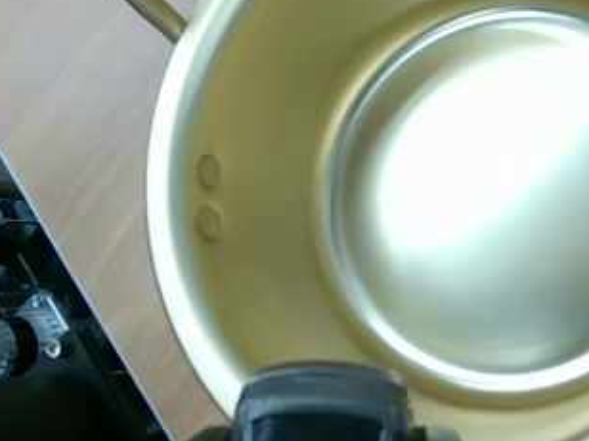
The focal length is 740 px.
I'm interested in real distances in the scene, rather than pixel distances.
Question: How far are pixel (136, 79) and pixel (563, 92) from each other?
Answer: They're about 18.1 centimeters apart.

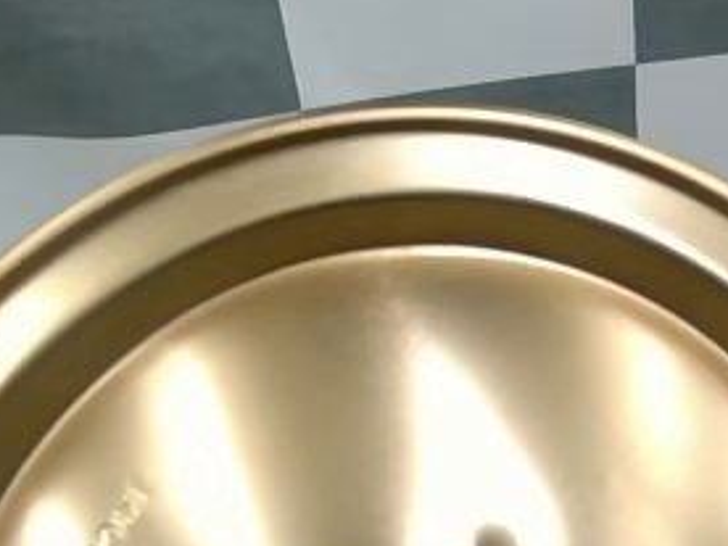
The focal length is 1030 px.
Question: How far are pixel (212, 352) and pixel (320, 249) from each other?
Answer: They're about 2.3 centimeters apart.

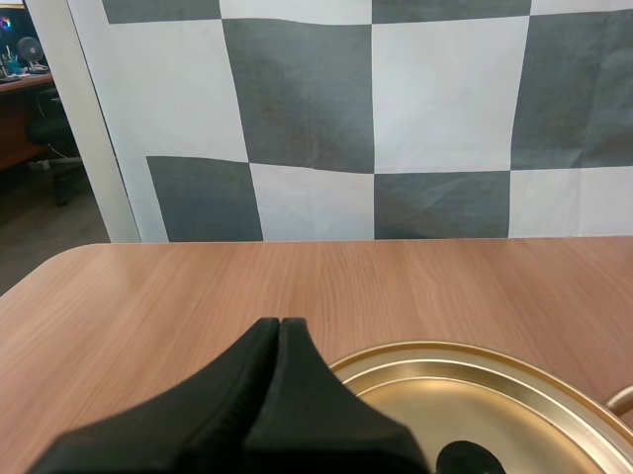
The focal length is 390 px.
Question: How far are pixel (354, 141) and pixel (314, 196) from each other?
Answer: They're about 8.2 centimeters apart.

